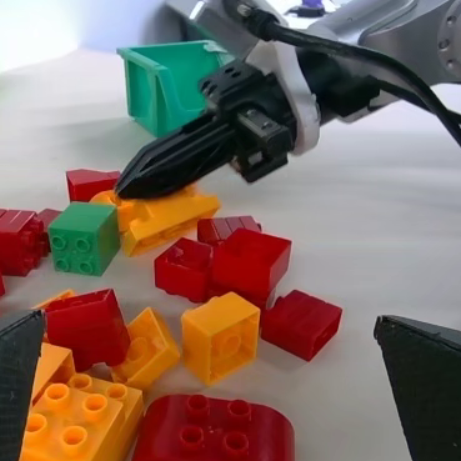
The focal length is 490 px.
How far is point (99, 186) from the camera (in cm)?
33.8
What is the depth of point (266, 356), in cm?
24.2
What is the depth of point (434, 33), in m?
0.253
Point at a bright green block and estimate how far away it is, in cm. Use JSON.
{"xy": [83, 237], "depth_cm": 28.2}
